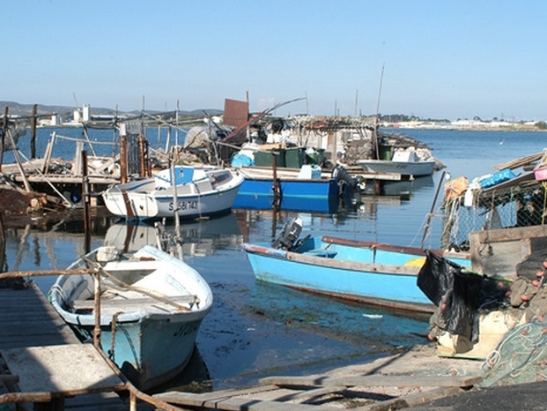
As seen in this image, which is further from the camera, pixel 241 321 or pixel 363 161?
pixel 363 161

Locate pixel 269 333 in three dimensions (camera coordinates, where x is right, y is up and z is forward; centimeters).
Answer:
(-6, -217, 1232)

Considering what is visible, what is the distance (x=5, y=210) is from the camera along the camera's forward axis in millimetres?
25397

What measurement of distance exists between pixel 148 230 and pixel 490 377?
17.9 m

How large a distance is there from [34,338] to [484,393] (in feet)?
17.8

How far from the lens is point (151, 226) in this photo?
81.5 ft

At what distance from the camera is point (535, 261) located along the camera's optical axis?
10095mm

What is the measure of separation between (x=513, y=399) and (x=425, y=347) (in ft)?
17.4

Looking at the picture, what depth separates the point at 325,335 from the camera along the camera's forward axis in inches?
484

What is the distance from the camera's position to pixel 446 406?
6.16 m

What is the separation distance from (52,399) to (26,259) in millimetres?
13486

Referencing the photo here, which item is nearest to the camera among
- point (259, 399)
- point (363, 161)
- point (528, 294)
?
point (259, 399)

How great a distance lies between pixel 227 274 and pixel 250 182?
16.0 m

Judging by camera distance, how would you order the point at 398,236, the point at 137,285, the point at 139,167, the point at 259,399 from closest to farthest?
1. the point at 259,399
2. the point at 137,285
3. the point at 398,236
4. the point at 139,167

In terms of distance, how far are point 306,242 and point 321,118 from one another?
1171 inches

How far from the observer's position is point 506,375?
281 inches

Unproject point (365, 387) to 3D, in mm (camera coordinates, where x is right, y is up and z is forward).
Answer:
(991, -1952, 7844)

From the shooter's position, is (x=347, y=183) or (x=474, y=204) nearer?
(x=474, y=204)

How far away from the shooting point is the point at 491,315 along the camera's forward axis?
10.2m

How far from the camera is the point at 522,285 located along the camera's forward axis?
9852mm

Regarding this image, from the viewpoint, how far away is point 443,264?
11023mm

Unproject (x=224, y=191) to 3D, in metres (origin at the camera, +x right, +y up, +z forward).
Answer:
(-1.83, 0.51, 26.96)

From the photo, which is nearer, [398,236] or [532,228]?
[532,228]
